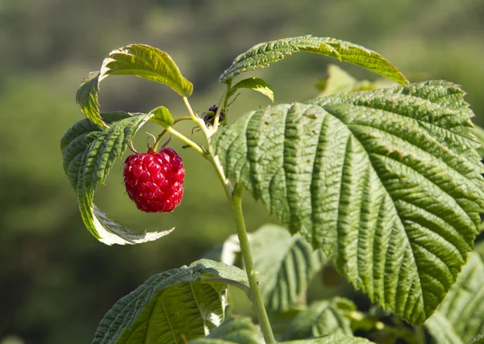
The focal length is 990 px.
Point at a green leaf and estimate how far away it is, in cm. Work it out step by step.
Pixel: (315, 47)
Edge pixels: (239, 55), (405, 77)
Size in the image = √((405 − 239)² + (77 − 55)²) = 167 px
True size ≈ 5.0 cm
Distance = focal length × true size / size in the image = 990 × 5.0 / 167 = 29.6 cm
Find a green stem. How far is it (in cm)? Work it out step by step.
Pixel: (227, 282)
Edge pixels: (200, 276), (250, 291)
Size in the image = √((250 − 200)² + (291 − 276)²) = 52 px
True size ≈ 1.6 cm
Distance = focal length × true size / size in the image = 990 × 1.6 / 52 = 30.5 cm
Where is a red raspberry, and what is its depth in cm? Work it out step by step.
Pixel: (155, 180)
Edge pixels: (148, 148), (163, 211)
Size in the image = √((163 − 148)² + (211 − 148)²) = 65 px
True size ≈ 2.2 cm
Distance = focal length × true size / size in the image = 990 × 2.2 / 65 = 33.5 cm
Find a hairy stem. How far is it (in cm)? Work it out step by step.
Pixel: (236, 211)
Edge pixels: (185, 97), (273, 341)
Size in the image = √((273 − 185)² + (341 − 97)²) = 259 px
True size ≈ 7.4 cm
Distance = focal length × true size / size in the image = 990 × 7.4 / 259 = 28.3 cm
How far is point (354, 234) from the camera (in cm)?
25.8
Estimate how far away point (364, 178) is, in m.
0.261
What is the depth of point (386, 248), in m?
0.258
